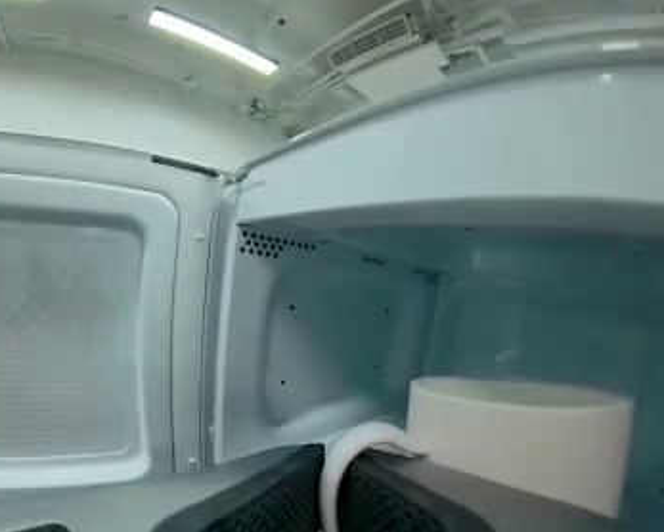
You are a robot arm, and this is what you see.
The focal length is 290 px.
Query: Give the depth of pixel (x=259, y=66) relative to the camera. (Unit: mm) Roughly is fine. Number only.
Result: 2476
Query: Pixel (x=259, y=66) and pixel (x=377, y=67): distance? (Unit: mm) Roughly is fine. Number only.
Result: 1077
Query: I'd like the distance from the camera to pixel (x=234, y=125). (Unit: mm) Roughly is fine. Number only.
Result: 3745
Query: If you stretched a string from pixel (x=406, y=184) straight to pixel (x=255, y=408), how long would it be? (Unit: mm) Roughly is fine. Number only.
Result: 188
